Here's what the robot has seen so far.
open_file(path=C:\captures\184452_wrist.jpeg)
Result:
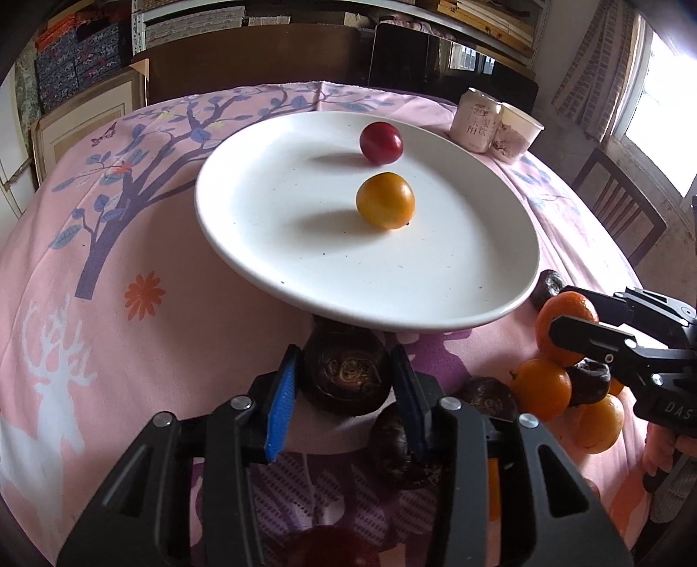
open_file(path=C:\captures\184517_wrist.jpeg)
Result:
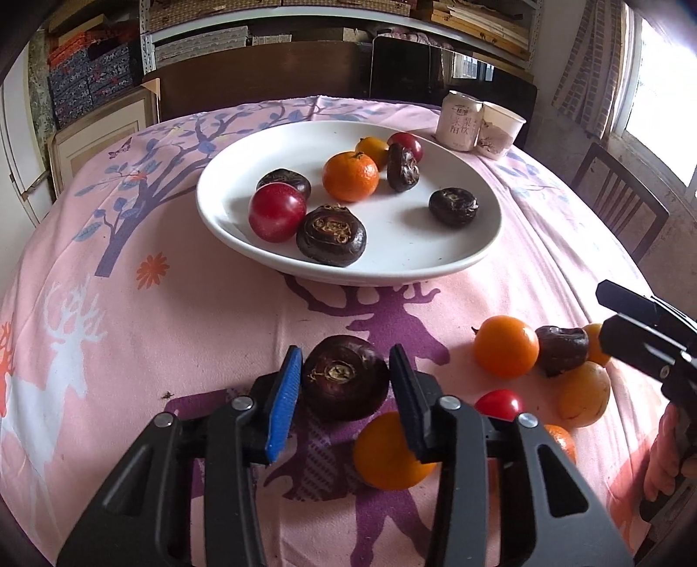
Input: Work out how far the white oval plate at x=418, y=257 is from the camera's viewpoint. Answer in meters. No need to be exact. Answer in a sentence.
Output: From the lens, the white oval plate at x=418, y=257 is about 0.18 meters away.
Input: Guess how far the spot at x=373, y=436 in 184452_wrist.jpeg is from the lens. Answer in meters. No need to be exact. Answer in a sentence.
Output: The picture puts the spot at x=373, y=436 in 184452_wrist.jpeg at a depth of 0.10 meters.
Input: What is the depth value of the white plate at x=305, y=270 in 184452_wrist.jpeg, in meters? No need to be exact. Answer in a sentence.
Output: Looking through the camera, the white plate at x=305, y=270 in 184452_wrist.jpeg is about 0.15 meters away.
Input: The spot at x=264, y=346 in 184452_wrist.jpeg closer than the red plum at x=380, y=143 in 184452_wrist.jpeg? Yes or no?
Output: Yes.
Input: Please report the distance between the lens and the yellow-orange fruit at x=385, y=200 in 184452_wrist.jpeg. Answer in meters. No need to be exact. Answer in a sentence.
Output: The camera sees the yellow-orange fruit at x=385, y=200 in 184452_wrist.jpeg at a depth of 0.16 meters.
